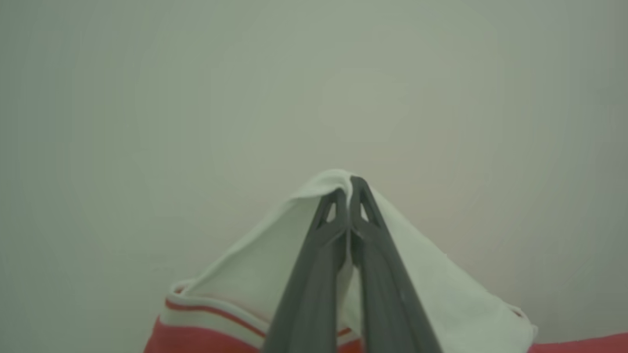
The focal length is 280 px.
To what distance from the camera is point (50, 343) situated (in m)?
0.23

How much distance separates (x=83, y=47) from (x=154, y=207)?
4.64 inches

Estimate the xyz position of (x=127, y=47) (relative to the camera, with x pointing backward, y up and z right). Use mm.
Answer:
(-197, 88, -126)

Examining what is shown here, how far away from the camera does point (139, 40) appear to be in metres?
0.20

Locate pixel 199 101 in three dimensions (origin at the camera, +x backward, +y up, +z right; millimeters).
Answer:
(-217, 56, -85)

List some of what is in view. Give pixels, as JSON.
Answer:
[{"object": "garment", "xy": [253, 270]}]

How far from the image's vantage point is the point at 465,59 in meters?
0.32

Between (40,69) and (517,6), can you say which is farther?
(517,6)

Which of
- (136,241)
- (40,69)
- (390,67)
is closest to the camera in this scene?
(40,69)

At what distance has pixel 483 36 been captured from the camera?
1.035 feet

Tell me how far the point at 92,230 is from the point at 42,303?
0.07 m

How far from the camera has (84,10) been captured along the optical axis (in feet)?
0.61

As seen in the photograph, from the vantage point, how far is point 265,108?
0.780 feet

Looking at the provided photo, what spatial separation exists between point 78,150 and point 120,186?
1.38 inches

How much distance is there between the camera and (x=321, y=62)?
267mm

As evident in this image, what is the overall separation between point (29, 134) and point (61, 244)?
7.9 centimetres

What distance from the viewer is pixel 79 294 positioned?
0.22 meters

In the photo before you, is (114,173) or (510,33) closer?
(114,173)
